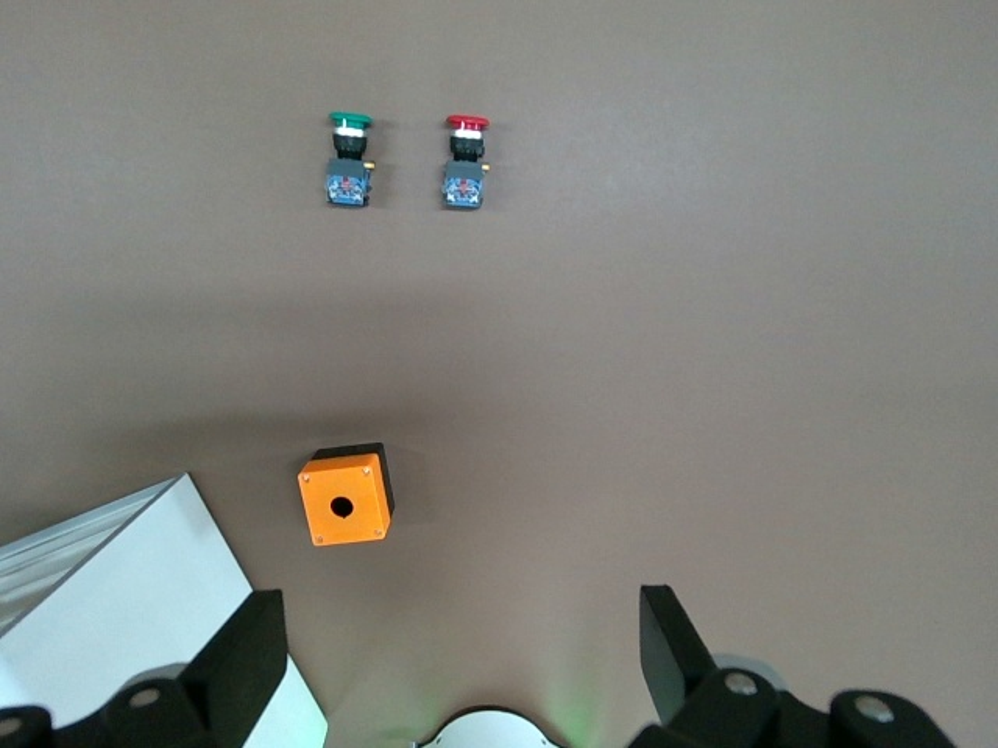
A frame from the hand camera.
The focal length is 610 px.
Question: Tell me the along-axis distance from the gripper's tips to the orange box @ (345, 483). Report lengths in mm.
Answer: Approximately 404 mm.

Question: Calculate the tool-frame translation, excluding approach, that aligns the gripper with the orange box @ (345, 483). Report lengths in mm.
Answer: 135 mm to the left, then 90 mm down.

